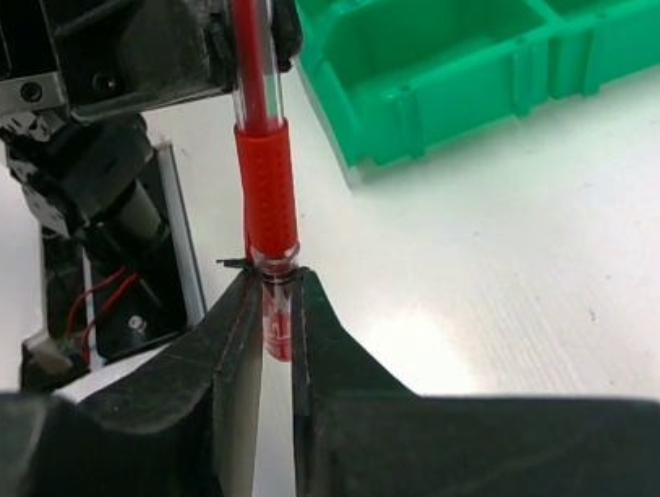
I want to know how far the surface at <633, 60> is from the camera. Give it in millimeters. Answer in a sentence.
The z-distance from the camera to the surface at <633, 60> is 501mm.
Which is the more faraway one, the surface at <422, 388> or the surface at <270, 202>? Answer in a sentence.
Out of the surface at <422, 388> and the surface at <270, 202>, the one further from the camera is the surface at <422, 388>.
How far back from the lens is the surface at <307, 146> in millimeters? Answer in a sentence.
The distance between the lens and the surface at <307, 146> is 541mm.
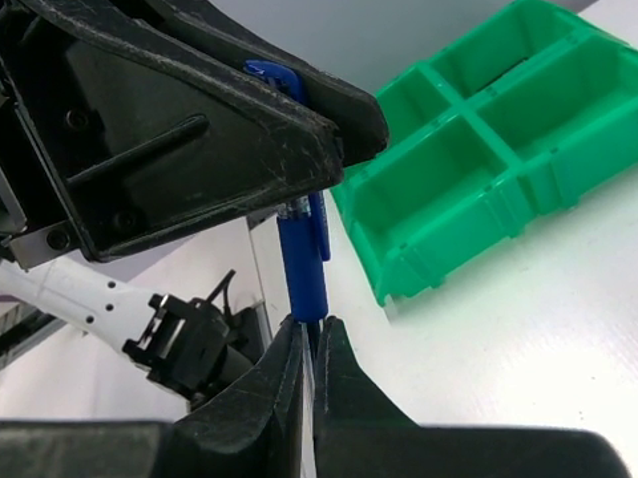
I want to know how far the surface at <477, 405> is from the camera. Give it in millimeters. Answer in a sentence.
The z-distance from the camera to the surface at <477, 405> is 424mm.
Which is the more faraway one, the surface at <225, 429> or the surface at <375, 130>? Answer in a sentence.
Out of the surface at <225, 429> and the surface at <375, 130>, the one further from the camera is the surface at <375, 130>.
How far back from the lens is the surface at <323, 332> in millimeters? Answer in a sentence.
The distance between the lens and the surface at <323, 332> is 130mm.
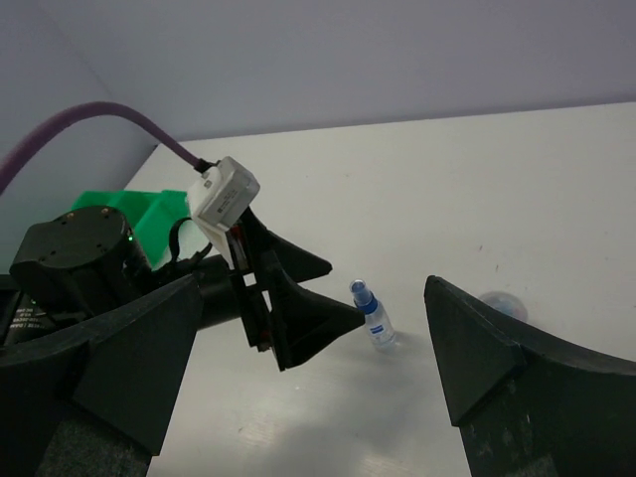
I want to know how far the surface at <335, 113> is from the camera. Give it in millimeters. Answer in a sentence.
The z-distance from the camera to the surface at <335, 113> is 802mm.
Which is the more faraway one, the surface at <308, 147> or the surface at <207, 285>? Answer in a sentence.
Out of the surface at <308, 147> and the surface at <207, 285>, the one further from the camera is the surface at <308, 147>.
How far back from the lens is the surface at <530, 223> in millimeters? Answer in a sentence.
The distance between the lens and the surface at <530, 223> is 523mm.
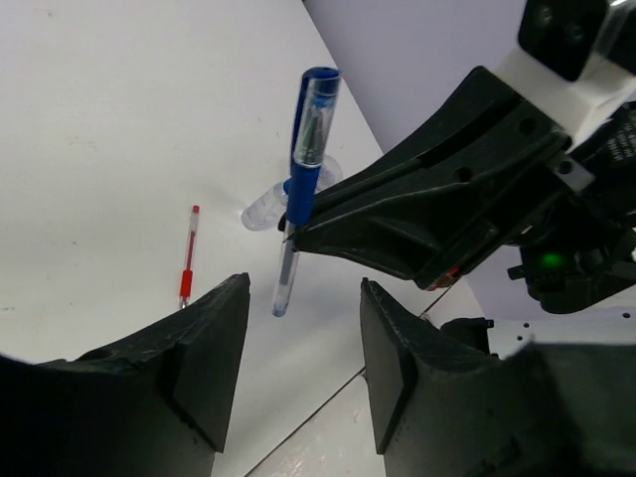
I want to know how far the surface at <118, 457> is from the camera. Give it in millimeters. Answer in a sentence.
The z-distance from the camera to the surface at <118, 457> is 61mm.
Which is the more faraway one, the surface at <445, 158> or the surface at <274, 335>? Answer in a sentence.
Out of the surface at <445, 158> and the surface at <274, 335>, the one further from the camera is the surface at <274, 335>.
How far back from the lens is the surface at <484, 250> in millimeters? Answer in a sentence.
The distance between the lens and the surface at <484, 250> is 200mm.
